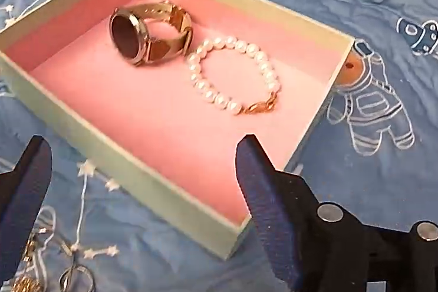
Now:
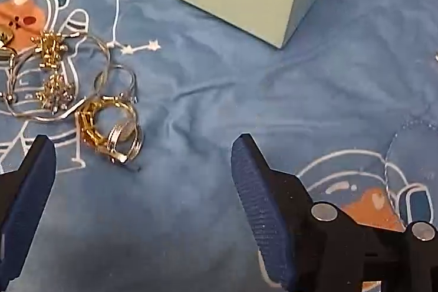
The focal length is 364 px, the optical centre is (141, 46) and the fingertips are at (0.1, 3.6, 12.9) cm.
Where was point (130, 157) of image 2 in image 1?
out of view
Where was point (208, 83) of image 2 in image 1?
out of view
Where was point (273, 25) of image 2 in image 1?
[222, 238]
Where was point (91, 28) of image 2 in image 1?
[58, 226]
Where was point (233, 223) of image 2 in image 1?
out of view
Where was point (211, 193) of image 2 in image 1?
out of view
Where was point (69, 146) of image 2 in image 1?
out of view
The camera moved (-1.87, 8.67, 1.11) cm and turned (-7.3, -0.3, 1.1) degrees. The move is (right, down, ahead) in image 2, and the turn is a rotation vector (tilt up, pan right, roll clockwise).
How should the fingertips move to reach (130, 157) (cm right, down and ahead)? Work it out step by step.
In image 1: out of view, so can't triangulate
Depth by eye ≈ 13.7 cm
Right of the camera = (x − centre x) × depth ÷ focal length = (130 − 141) × 13.7 ÷ 364 = -0.4 cm
Down from the camera = (y − centre y) × depth ÷ focal length = (157 − 46) × 13.7 ÷ 364 = 4.2 cm
Offset = (right, down, depth) − fingertips = (-0.4, 4.2, 13.7) − (0.1, 3.6, 12.9) = (-0.5, 0.6, 0.8) cm
Between the fingers? maybe
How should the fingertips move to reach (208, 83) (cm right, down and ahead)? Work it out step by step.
In image 1: out of view, so can't triangulate
Depth by eye ≈ 15.6 cm
Right of the camera = (x − centre x) × depth ÷ focal length = (208 − 141) × 15.6 ÷ 364 = 2.9 cm
Down from the camera = (y − centre y) × depth ÷ focal length = (83 − 46) × 15.6 ÷ 364 = 1.6 cm
Offset = (right, down, depth) − fingertips = (2.9, 1.6, 15.6) − (0.1, 3.6, 12.9) = (2.8, -2.0, 2.7) cm
Between the fingers? no
